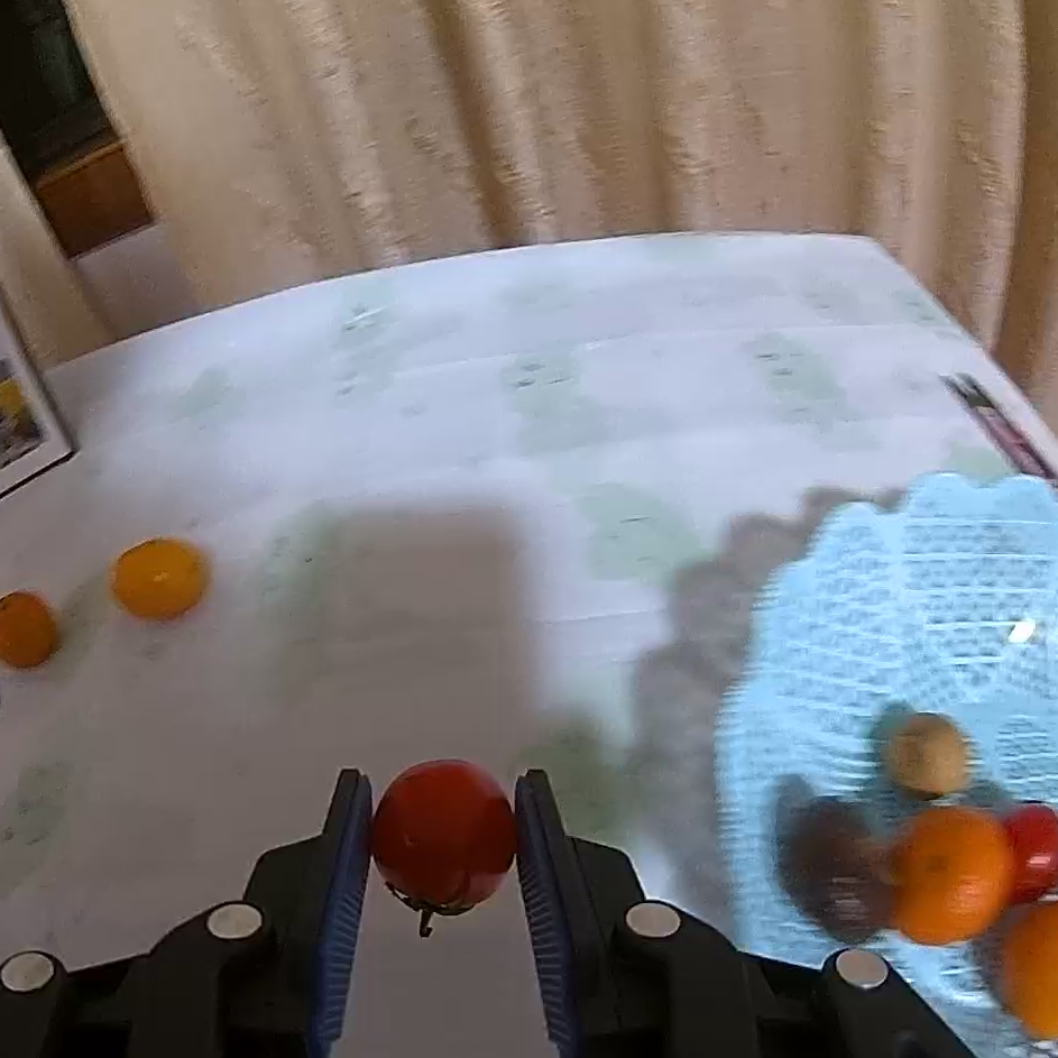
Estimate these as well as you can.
Input: Compare the red tomato at column 445, row 834 with the tan fruit at column 928, row 752: which one is closer to the camera? Return JSON.
Output: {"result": "red tomato"}
Input: The red tomato at column 445, row 834: how wide in m? Return JSON.
Output: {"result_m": 0.026}
Input: Give me the range from the camera to the light blue lattice basket at column 1006, row 581. [m] Return JSON.
Output: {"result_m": 0.177}
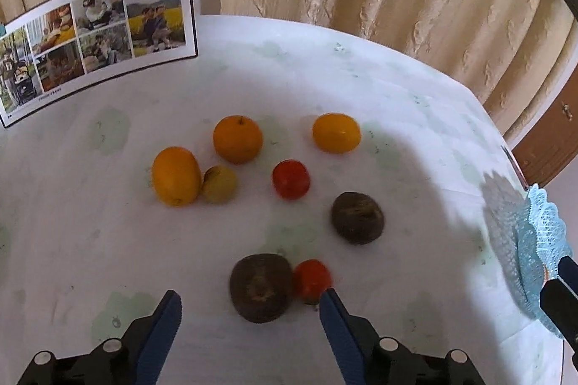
Input: Compare the photo calendar at column 89, row 38 with the dark brown fruit at column 260, row 286: which one is closer to the camera? Return JSON.
Output: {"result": "dark brown fruit"}
Input: The dark brown fruit at column 260, row 286: how wide in m? Return JSON.
Output: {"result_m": 0.038}
Input: Give me the range from the camera to the white tablecloth at column 253, row 370. [m] Return JSON.
Output: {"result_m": 0.141}
